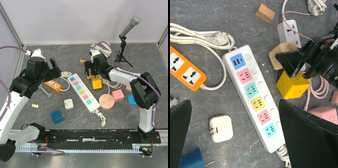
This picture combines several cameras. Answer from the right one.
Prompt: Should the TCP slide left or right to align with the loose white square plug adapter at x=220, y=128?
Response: Left.

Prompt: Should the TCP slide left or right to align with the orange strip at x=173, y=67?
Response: Left.

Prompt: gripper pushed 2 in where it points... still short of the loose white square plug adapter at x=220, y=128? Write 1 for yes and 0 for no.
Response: 1

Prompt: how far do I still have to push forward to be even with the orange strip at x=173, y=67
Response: 16.9 cm.

